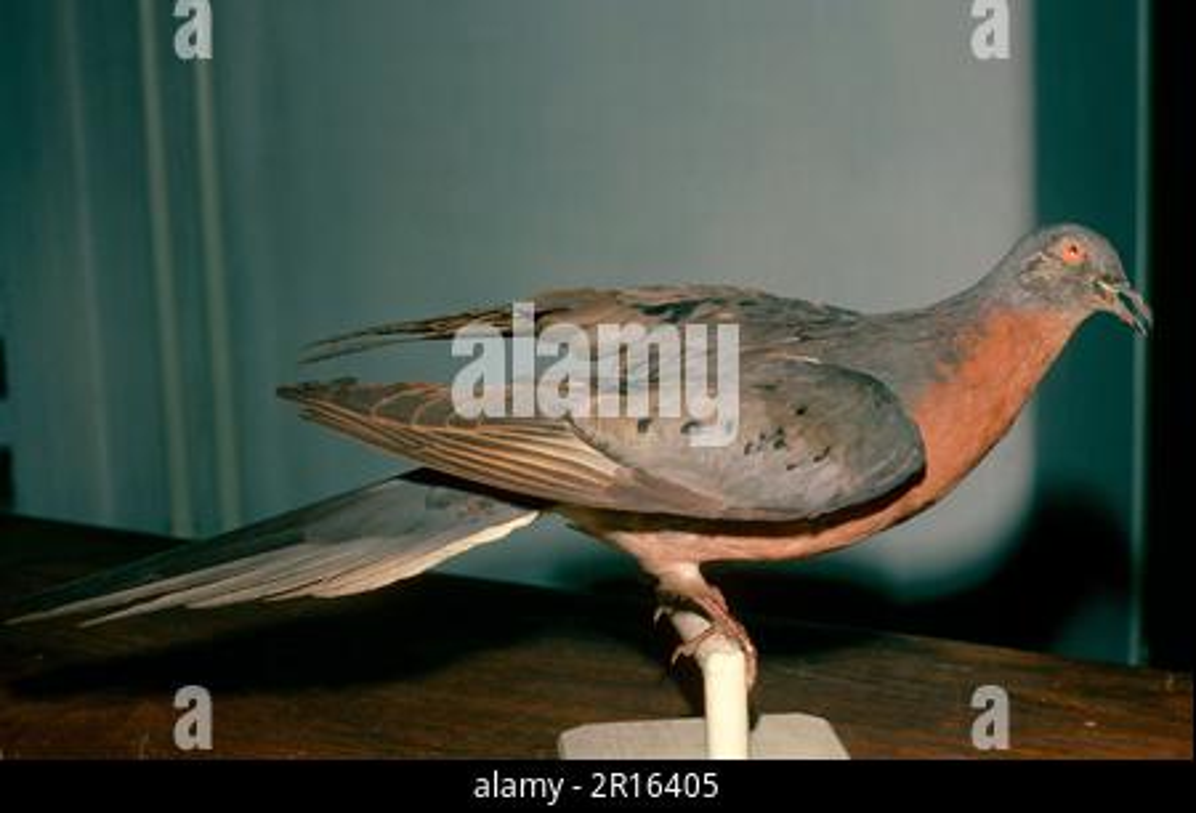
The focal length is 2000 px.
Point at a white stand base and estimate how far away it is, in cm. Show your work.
Location: (695, 739)
Opposite edges: (559, 742), (838, 739)
Span in the image = √((838 − 559)² + (742 − 739)²) = 279 px
True span ≈ 9.3 cm
Depth = focal length × true span ÷ span in the image = 2000 × 9.3 ÷ 279 = 66.7 cm
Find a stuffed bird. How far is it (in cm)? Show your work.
Location: (647, 474)
Opposite edges: (25, 609), (1149, 322)
Span in the image = √((1149 − 25)² + (609 − 322)²) = 1160 px
True span ≈ 36.5 cm
Depth = focal length × true span ÷ span in the image = 2000 × 36.5 ÷ 1160 = 62.9 cm
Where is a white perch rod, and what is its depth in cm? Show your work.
Location: (718, 689)
Opposite edges: (700, 617), (740, 758)
Span in the image = √((740 − 700)² + (758 − 617)²) = 147 px
True span ≈ 4.6 cm
Depth = focal length × true span ÷ span in the image = 2000 × 4.6 ÷ 147 = 62.6 cm
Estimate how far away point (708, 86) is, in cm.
86.1
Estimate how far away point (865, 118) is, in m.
0.83
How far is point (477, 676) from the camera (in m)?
0.74
